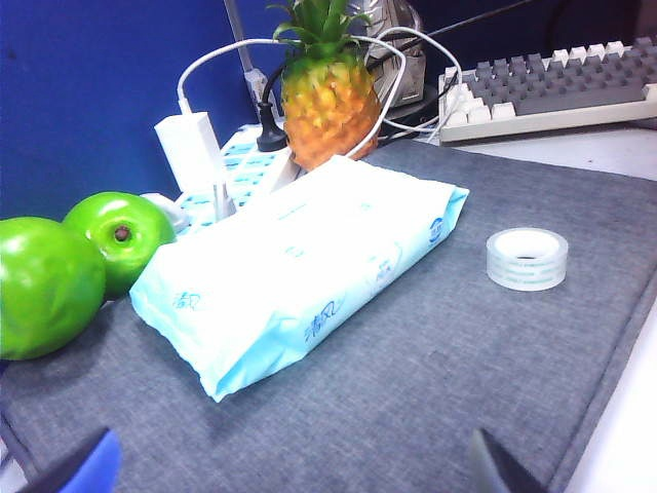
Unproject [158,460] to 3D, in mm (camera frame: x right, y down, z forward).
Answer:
(-83, 99, 218)

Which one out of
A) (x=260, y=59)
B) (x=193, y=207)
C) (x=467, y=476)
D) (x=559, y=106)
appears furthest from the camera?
(x=260, y=59)

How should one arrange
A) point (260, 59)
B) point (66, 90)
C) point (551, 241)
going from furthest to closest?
point (260, 59), point (66, 90), point (551, 241)

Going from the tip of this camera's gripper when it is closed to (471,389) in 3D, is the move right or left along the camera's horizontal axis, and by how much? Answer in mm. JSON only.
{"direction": "right", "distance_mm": 74}

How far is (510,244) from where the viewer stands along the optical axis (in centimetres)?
29.3

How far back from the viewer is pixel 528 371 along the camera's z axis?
0.751 feet

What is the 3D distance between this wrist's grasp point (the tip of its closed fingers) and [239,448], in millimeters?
139

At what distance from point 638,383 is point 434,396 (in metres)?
0.100

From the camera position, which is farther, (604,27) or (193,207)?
(604,27)

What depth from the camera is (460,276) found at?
0.976 feet

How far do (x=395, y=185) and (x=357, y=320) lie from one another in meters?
0.109

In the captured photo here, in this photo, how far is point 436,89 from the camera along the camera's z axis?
0.568m

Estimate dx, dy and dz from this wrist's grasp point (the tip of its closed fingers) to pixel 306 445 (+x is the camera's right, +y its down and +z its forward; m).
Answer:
(-0.005, 0.052, 0.118)

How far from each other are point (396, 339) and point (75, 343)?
0.202m

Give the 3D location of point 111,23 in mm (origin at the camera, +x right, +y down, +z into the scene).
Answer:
(-194, -193, 403)

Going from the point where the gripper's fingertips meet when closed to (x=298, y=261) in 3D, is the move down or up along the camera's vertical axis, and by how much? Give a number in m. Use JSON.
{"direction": "up", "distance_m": 0.030}

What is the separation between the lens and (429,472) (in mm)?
195

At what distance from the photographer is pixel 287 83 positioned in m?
0.463

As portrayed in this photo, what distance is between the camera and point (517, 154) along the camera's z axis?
1.557 ft

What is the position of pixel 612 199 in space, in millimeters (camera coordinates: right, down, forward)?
(199, -35, 340)

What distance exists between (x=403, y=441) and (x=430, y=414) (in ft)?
0.061

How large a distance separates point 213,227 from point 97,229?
7.3 cm

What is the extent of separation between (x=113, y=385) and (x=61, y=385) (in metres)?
0.033

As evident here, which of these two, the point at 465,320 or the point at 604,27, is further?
the point at 604,27

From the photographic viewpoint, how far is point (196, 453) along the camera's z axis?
0.716ft

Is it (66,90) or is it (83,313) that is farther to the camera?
(66,90)

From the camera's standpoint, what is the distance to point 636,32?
547 mm
